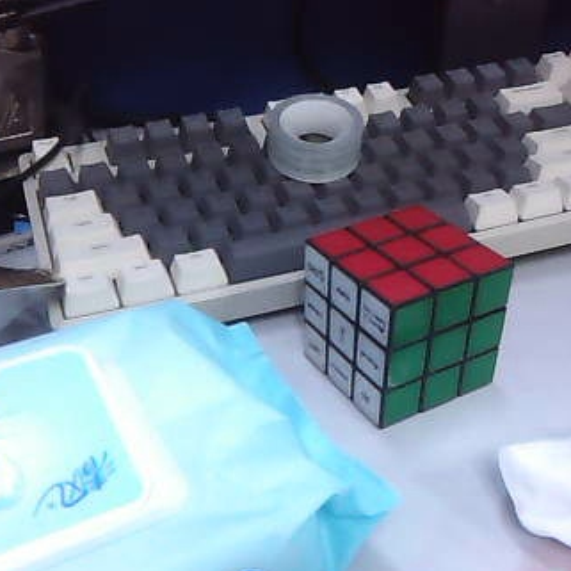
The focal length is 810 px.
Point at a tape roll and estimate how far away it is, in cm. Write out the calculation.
Location: (312, 127)
Opposite edges: (267, 138), (360, 138)
Apparent size = 360 - 267 = 93 px
True size ≈ 4.5 cm
Distance = focal length × true size / apparent size = 810 × 4.5 / 93 = 39.2 cm
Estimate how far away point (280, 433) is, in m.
0.24
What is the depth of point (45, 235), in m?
0.38
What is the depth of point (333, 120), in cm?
40.5
